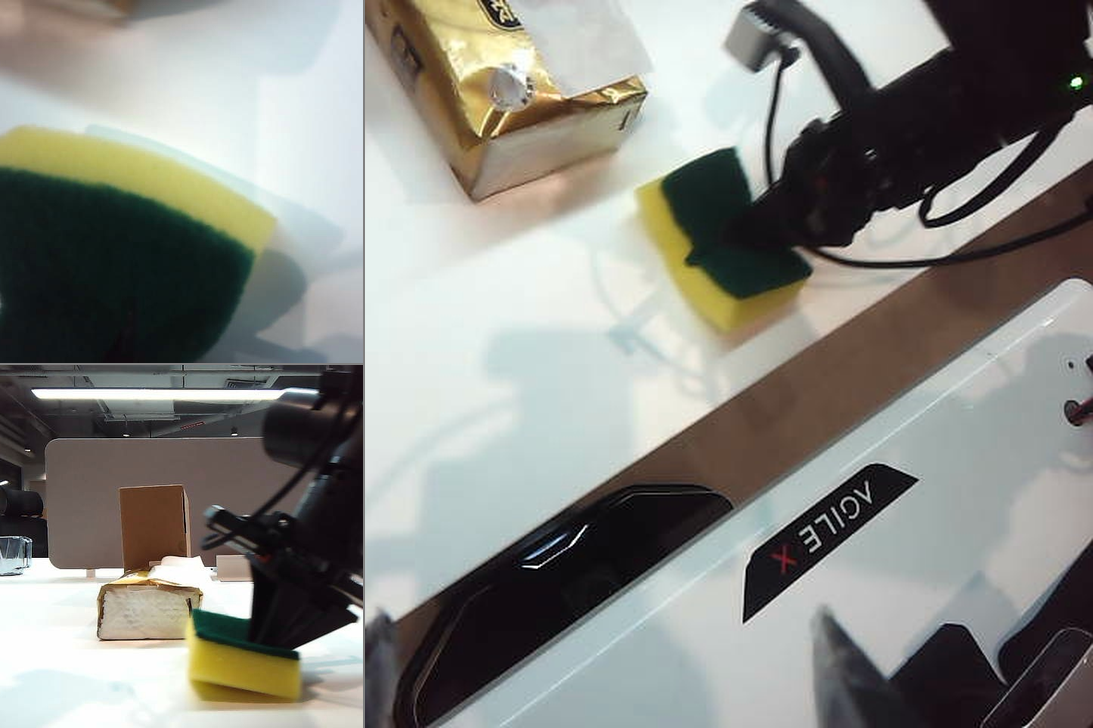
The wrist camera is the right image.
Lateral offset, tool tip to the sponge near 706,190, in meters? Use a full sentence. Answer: The left/right displacement of the sponge near 706,190 relative to the tool tip is 0.027 meters to the right.
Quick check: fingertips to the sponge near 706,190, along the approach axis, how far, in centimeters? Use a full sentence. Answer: The remaining forward travel before the fingers are even with the sponge near 706,190 is 34.5 centimeters.
